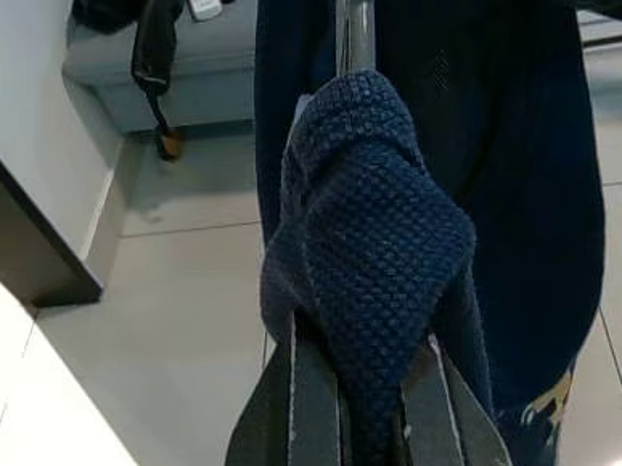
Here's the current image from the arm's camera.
What's the distance to the spot at column 327, row 103 from the camera position in m?
Answer:
around 0.094 m
Identify the one closer to the camera: the spot at column 352, row 349 or the spot at column 124, row 450.
Answer:
the spot at column 352, row 349
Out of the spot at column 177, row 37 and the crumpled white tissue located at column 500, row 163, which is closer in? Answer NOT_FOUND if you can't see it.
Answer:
NOT_FOUND
